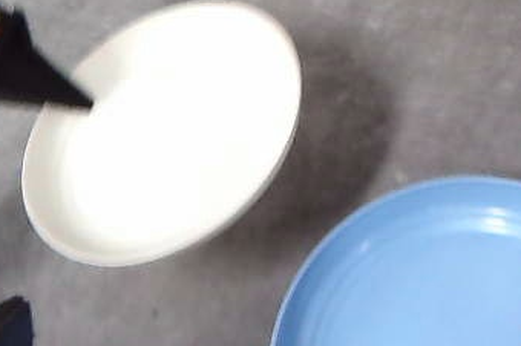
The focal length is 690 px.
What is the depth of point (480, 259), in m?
0.379
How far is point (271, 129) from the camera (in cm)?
42.7
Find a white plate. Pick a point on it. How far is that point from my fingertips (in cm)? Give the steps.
Where the fingertips would meet: pixel (290, 316), depth ≈ 12.3 cm
White plate: pixel (131, 179), depth ≈ 46.2 cm
Forward = object depth − fingertip depth = 46.2 − 12.3 = 33.9 cm
Right of the fingertips ≈ -10.4 cm
Down from the fingertips ≈ -1.0 cm
Straight-line distance = √(forward² + right² + down²) = √(33.9² + (-10.4)² + (-1.0)²) = 35.5 cm
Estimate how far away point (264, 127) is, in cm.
43.5
